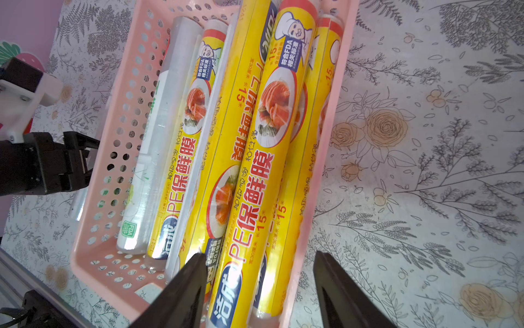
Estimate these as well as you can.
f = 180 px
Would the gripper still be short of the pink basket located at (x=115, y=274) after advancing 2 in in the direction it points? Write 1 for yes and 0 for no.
1
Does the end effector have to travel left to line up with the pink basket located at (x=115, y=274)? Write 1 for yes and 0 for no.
1
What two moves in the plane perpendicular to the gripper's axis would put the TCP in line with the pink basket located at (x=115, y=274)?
left by 6.7 in and down by 4.7 in
